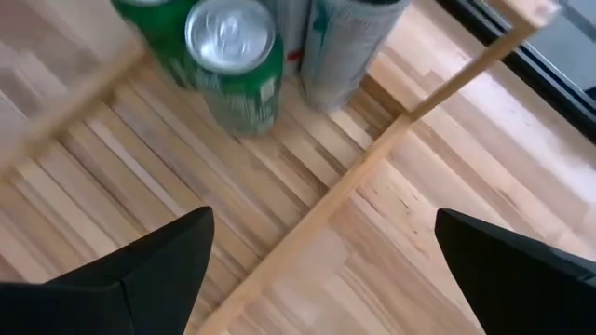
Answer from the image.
To line the gripper up with the green aluminium soda can at pixel (235,46), it needs to move 0.052 m left.
In the end effector frame, the vertical misalignment between the approach axis and the green aluminium soda can at pixel (235,46) is 0.060 m up.
